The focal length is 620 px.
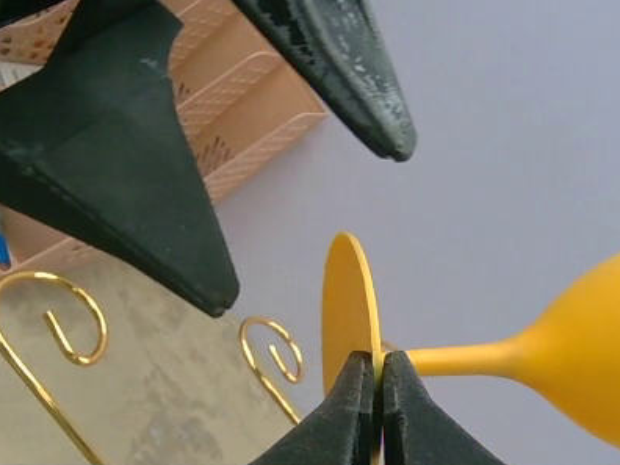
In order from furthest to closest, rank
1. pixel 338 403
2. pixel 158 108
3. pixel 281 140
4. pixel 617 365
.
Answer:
pixel 281 140 > pixel 158 108 > pixel 617 365 > pixel 338 403

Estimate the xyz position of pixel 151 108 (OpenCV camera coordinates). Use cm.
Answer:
(-4.6, -3.6, 19.0)

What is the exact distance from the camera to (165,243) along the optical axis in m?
0.166

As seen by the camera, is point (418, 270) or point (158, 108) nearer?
point (158, 108)

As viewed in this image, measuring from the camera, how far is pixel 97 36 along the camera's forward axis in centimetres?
19.8

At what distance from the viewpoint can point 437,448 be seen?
8.3 cm

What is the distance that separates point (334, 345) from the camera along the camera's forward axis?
0.176 metres

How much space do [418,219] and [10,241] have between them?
0.444 m

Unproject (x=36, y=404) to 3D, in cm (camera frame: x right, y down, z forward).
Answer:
(-24.3, 15.5, 56.5)

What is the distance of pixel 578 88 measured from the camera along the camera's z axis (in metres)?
0.660

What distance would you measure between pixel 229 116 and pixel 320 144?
121 mm

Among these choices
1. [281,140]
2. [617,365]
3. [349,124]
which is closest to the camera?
[349,124]

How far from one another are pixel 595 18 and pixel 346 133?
12.07 inches

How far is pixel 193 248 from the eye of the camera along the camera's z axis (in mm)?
171

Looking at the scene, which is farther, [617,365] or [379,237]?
[379,237]

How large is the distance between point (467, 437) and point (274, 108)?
72.5cm

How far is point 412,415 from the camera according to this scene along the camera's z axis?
0.097 m

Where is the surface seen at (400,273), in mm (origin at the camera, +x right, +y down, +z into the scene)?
(115, 52, 779)

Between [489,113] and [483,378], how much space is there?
331 mm

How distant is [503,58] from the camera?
68.6 cm

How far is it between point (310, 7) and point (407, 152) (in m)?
0.034

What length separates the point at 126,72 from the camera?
193mm

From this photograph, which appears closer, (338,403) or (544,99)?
(338,403)
